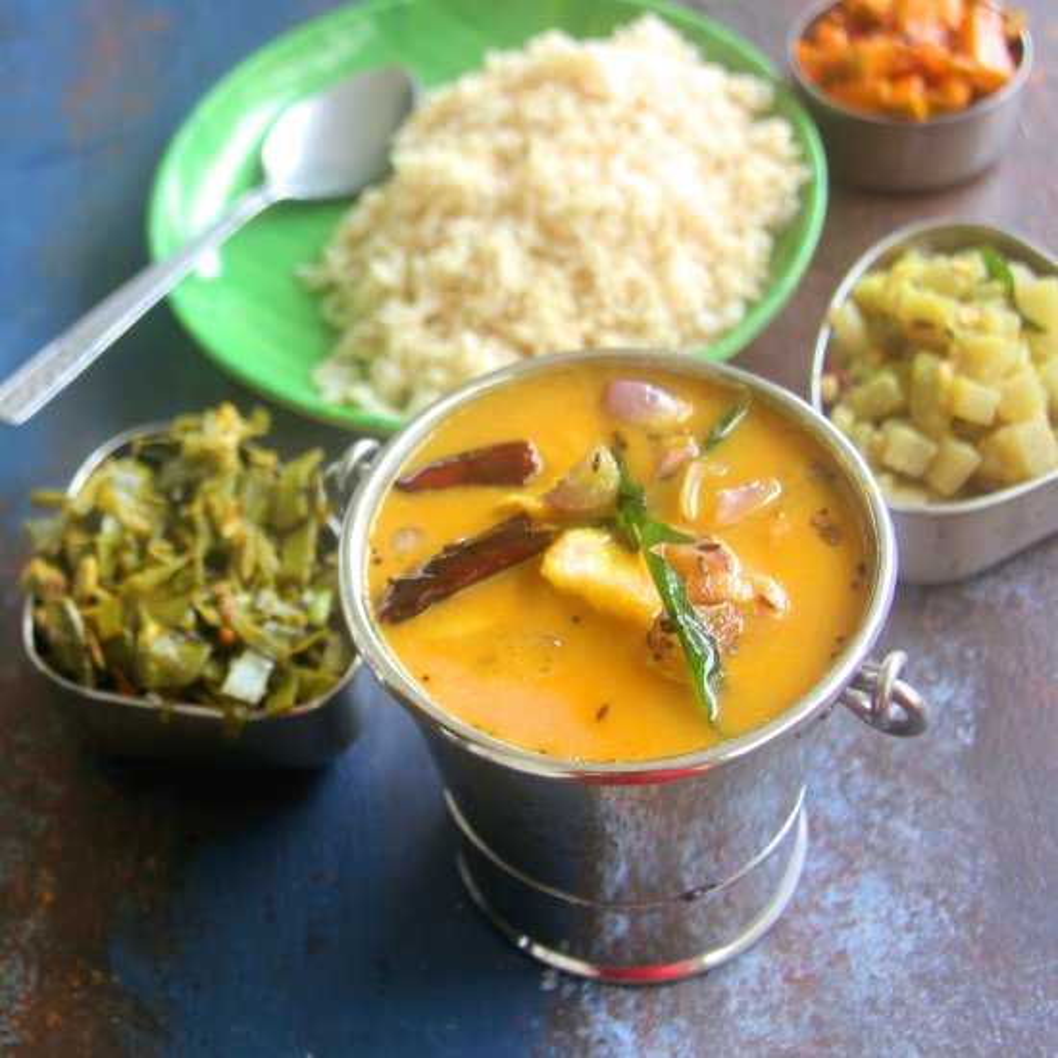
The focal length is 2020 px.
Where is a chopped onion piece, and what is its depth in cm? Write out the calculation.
Pixel: (643, 404)
Edges: (603, 395), (689, 416)
Span in the image = √((689 − 603)² + (416 − 395)²) = 89 px
Actual span ≈ 2.0 cm
Distance from the camera = focal length × actual span / span in the image = 2020 × 2.0 / 89 = 45.4 cm
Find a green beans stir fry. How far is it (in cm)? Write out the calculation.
Pixel: (193, 574)
Edges: (35, 551), (335, 593)
Span in the image = √((335 − 35)² + (593 − 551)²) = 303 px
Actual span ≈ 7.2 cm
Distance from the camera = focal length × actual span / span in the image = 2020 × 7.2 / 303 = 48.0 cm
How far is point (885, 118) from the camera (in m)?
0.597
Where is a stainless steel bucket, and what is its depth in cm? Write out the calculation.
Pixel: (637, 818)
Edges: (551, 356), (678, 974)
Span in the image = √((678 − 551)² + (974 − 356)²) = 631 px
Actual span ≈ 13.4 cm
Distance from the camera = focal length × actual span / span in the image = 2020 × 13.4 / 631 = 42.9 cm
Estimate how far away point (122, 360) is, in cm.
59.2
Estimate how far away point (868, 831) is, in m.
0.474
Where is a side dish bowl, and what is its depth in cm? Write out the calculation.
Pixel: (199, 720)
Edges: (25, 608), (326, 762)
Span in the image = √((326 − 25)² + (762 − 608)²) = 338 px
Actual span ≈ 7.9 cm
Distance from the camera = focal length × actual span / span in the image = 2020 × 7.9 / 338 = 47.2 cm
